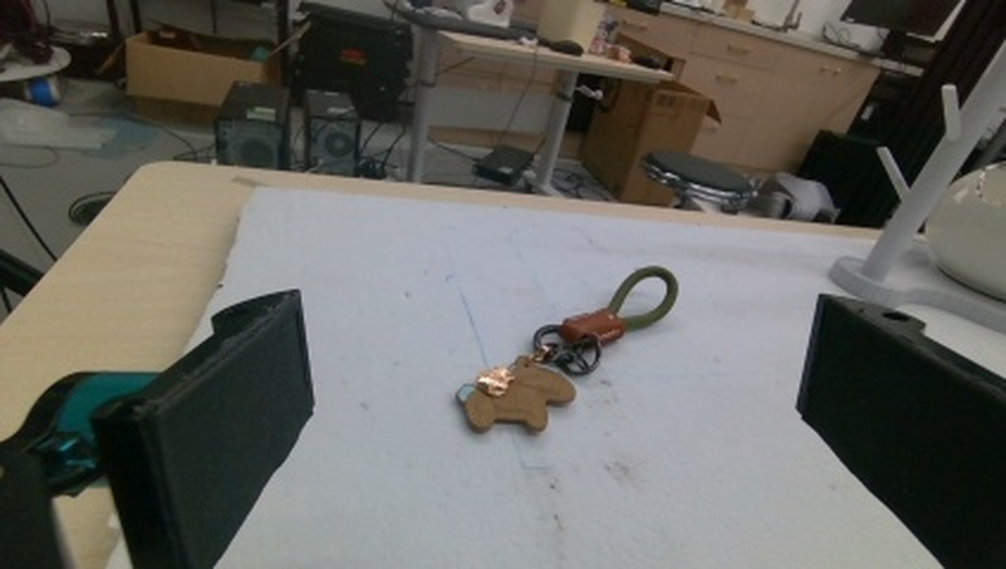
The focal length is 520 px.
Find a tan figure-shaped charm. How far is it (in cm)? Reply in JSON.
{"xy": [511, 397], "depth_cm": 23.9}
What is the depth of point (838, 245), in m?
0.532
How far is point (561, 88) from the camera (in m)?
2.001
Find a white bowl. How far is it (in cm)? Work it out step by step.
Position in the image: (966, 226)
Opposite edges: (965, 176), (965, 283)
Size in the image = 283 - 176 = 107 px
Physical size ~ 9.6 cm
Distance from the camera = focal length * physical size / size in the image = 520 * 9.6 / 107 = 46.7 cm
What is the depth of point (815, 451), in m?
0.256
